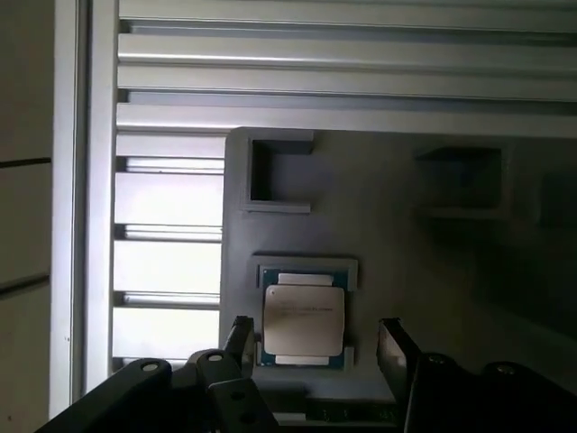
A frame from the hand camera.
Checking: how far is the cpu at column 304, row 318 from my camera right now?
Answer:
About 188 millimetres.
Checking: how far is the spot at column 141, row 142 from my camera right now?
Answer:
About 207 millimetres.
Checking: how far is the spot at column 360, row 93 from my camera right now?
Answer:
About 206 millimetres.
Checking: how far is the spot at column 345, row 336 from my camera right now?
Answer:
About 199 millimetres.
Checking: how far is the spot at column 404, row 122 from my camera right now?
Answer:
About 205 millimetres.
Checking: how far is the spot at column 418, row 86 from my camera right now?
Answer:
About 206 millimetres.
